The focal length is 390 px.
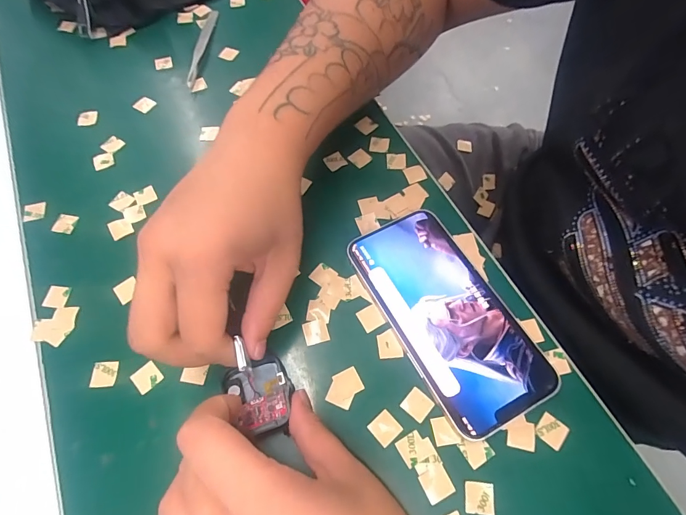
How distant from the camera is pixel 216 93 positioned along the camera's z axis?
0.353 m

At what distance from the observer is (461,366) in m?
0.229

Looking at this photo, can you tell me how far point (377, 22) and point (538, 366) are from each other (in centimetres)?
24.1

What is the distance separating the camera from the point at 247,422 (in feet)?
0.700

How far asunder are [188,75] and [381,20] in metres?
0.195

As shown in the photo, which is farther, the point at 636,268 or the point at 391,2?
the point at 391,2

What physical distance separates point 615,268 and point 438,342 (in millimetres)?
110

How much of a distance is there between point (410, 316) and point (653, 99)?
16.3 cm

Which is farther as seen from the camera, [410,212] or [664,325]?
[410,212]

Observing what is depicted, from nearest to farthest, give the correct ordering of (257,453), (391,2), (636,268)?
(257,453) → (636,268) → (391,2)

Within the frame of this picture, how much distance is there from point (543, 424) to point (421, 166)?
196 millimetres

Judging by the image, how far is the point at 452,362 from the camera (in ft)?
0.753

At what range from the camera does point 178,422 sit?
22.3cm

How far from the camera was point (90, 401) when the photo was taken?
8.96 inches

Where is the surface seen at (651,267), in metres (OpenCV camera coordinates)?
(0.166, 0.006, 0.209)

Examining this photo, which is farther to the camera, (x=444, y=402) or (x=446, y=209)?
(x=446, y=209)

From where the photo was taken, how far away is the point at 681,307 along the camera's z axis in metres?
0.186

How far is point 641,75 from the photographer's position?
0.625 feet

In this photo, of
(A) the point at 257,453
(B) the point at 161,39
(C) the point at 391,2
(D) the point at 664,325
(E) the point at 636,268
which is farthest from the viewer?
(B) the point at 161,39

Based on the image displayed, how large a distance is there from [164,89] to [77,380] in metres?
0.259

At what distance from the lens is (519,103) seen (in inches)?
55.75

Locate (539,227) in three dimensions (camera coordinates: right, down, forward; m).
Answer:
(0.200, -0.030, 0.396)

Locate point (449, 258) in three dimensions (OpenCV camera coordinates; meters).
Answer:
(0.073, 0.001, 0.264)
